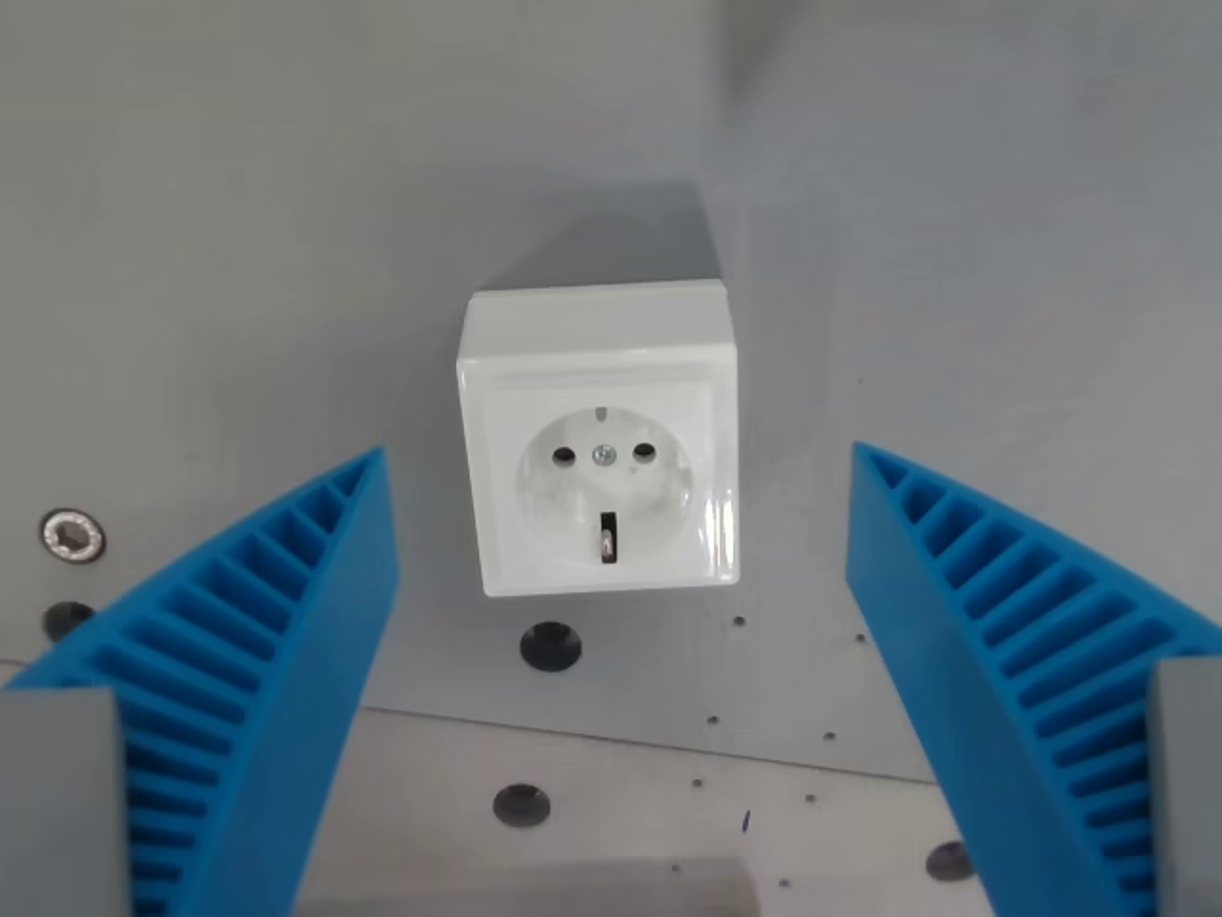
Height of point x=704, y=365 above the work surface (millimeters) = 45
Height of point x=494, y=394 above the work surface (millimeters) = 46
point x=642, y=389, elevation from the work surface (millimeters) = 45
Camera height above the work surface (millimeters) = 278
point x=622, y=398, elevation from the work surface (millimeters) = 45
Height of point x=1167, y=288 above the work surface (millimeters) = 0
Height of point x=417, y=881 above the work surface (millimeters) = 0
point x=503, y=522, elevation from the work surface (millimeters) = 46
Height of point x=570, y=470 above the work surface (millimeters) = 30
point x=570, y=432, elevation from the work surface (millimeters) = 34
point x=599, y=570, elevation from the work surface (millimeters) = 45
